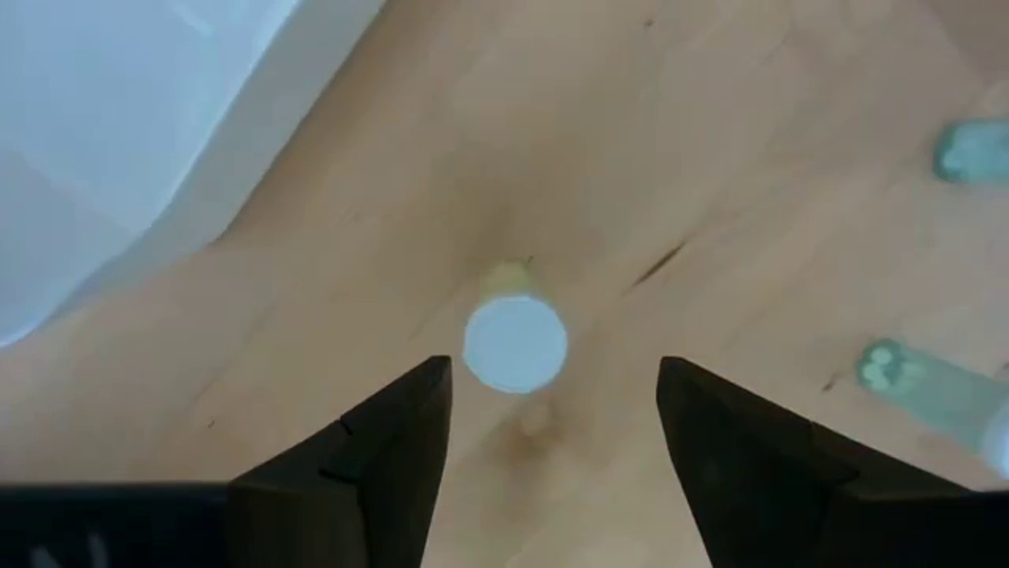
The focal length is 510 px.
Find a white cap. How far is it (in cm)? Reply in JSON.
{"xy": [516, 333], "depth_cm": 12.8}
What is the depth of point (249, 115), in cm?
13.3
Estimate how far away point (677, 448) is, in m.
0.093
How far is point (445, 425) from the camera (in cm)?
9.7
